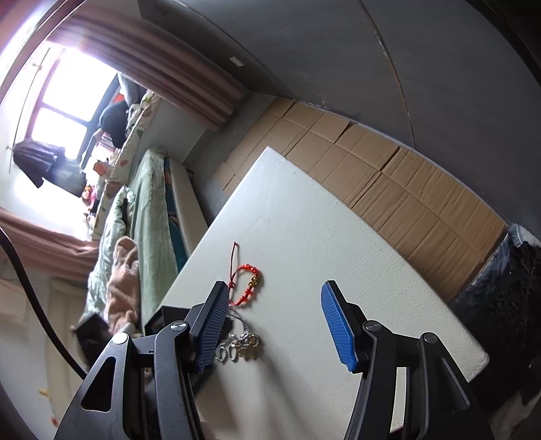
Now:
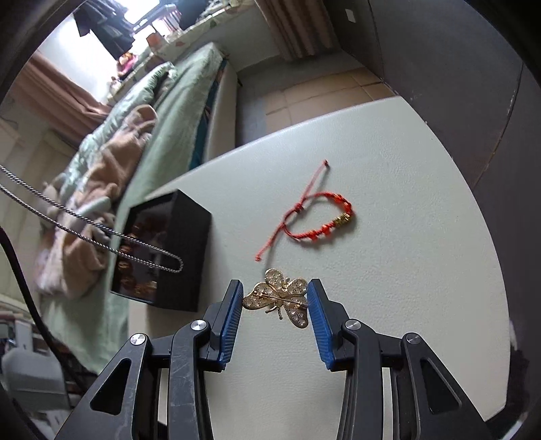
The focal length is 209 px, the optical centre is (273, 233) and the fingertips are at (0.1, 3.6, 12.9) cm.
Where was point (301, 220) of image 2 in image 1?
[236, 292]
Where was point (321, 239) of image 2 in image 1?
[249, 299]
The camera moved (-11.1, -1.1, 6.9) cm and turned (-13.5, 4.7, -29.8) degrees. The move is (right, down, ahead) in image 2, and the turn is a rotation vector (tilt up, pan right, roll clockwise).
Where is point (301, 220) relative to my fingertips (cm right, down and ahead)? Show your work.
In image 1: (236, 292)
Lens distortion: small
Corrected for the turn = (236, 292) rotated by (13.5, -4.7, 29.8) degrees = (208, 214)
Shift in x = 208 - 301 = -93 px
Pixels from centre = 208 - 273 = -65 px
Depth = (focal length * move right - pixels from centre * move ahead) / shift = (209 * (-11.1) - (-65) * 6.9) / (-93) = (-2319.9 - (-448.5)) / (-93) = -1871.4 / (-93) = 20.1 cm
Right of the camera = (x - centre x) * depth / focal length = (301 - 273) * 20.1 / 209 = 2.7 cm
Down from the camera = (y - centre y) * depth / focal length = (220 - 233) * 20.1 / 209 = -1.3 cm
Offset = (right, down, depth) - fingertips = (2.7, -1.3, 20.1) - (0.1, 3.6, 12.9) = (2.6, -4.9, 7.2) cm
Between the fingers? no
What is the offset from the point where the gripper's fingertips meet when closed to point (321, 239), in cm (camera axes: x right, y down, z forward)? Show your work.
In image 1: (249, 299)
Lens distortion: small
Corrected for the turn = (249, 299) rotated by (13.5, -4.7, 29.8) degrees = (216, 226)
Shift in x = 216 - 321 = -105 px
Pixels from centre = 216 - 273 = -57 px
Depth = (focal length * move right - pixels from centre * move ahead) / shift = (209 * (-11.1) - (-57) * 6.9) / (-105) = (-2319.9 - (-393.3)) / (-105) = -1926.6 / (-105) = 18.3 cm
Right of the camera = (x - centre x) * depth / focal length = (321 - 273) * 18.3 / 209 = 4.2 cm
Down from the camera = (y - centre y) * depth / focal length = (239 - 233) * 18.3 / 209 = 0.5 cm
Offset = (right, down, depth) - fingertips = (4.2, 0.5, 18.3) - (0.1, 3.6, 12.9) = (4.1, -3.1, 5.4) cm
Between the fingers? no
